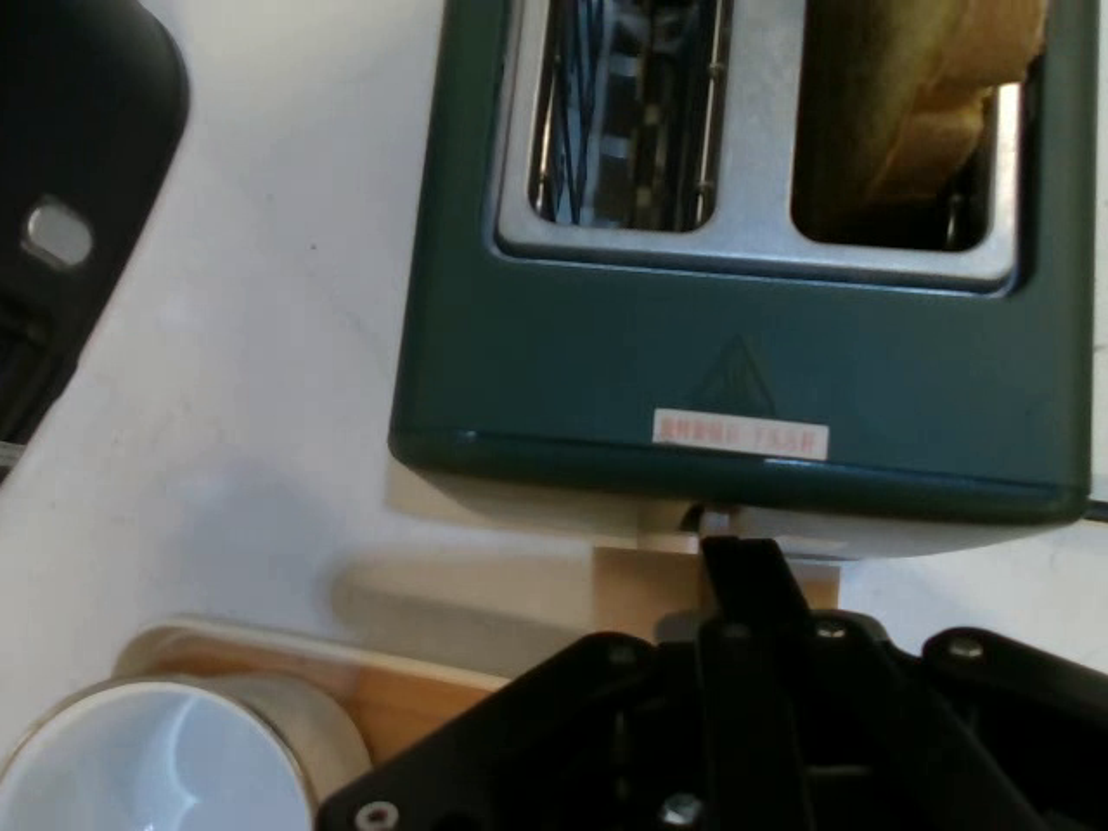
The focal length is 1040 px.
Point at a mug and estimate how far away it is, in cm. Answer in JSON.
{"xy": [229, 752], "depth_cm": 33.5}
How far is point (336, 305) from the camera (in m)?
0.36
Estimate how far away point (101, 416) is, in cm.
35.9
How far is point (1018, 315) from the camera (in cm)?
18.5
